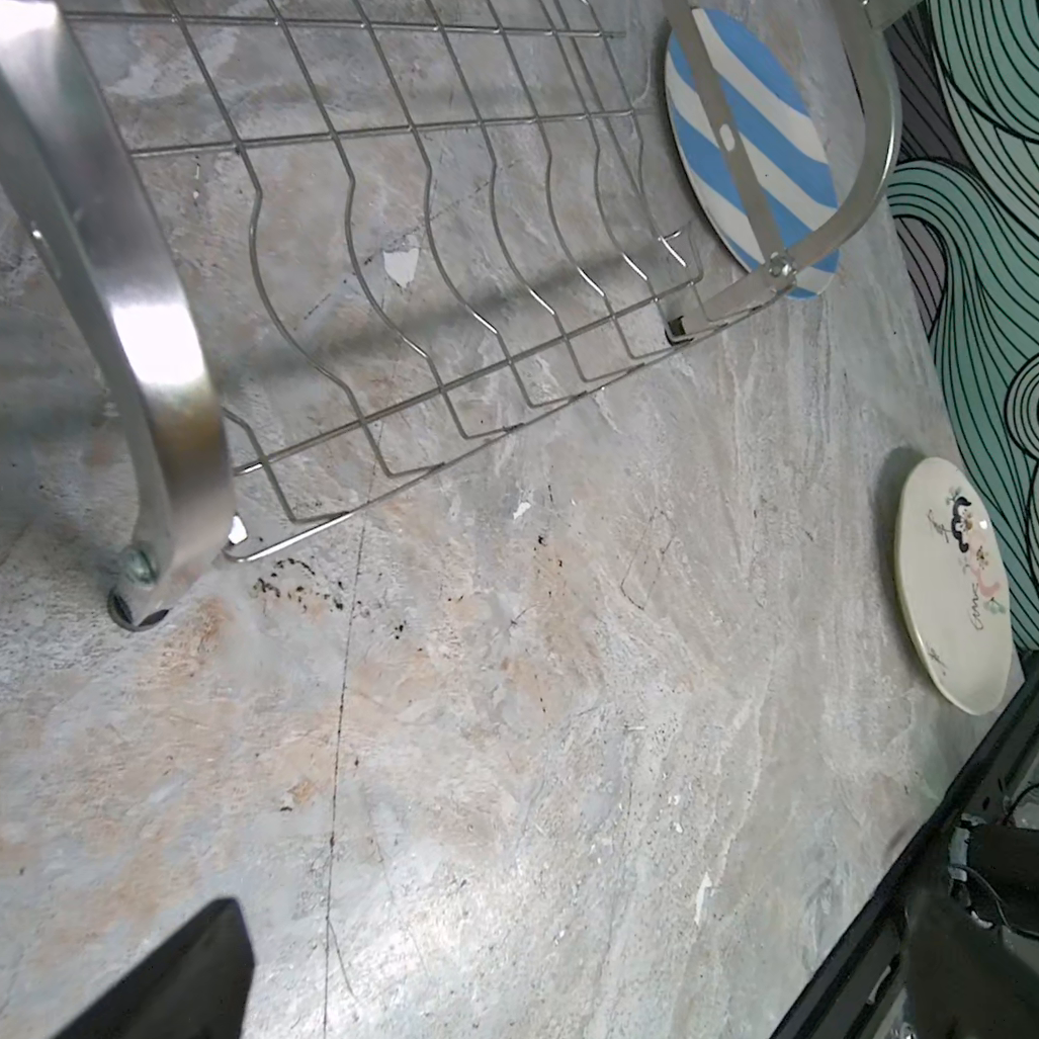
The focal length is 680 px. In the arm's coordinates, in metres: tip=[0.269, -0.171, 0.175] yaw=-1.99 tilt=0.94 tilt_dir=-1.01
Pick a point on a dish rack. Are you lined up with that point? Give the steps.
Dish rack: pixel (278, 170)
Spot straight below the gripper: (256, 820)
Gap right in the picture ≈ -0.019 m (measured parallel to the ground, though from here the point appears right of the landing spot)
Gap up in the picture ≈ 0.225 m
Picture right, in the arm's axes = (cos(yaw), sin(yaw)) = (cos(-1.99), sin(-1.99)) = (-0.407, -0.913)
Picture up, in the arm's axes = (-sin(yaw), cos(yaw)) = (0.913, -0.407)
Move = gap right · picture right + gap up · picture up = -0.019 · (-0.407, -0.913) + 0.225 · (0.913, -0.407) = (0.213, -0.074) m
Goal = tip + move = (0.269, -0.171) + (0.213, -0.074) = (0.482, -0.245) m
Length of the move = √(0.213² + (-0.074)²) = 0.225 m
Lined up (within 0.02 m)? 0.225 ≥ 0.02, so no
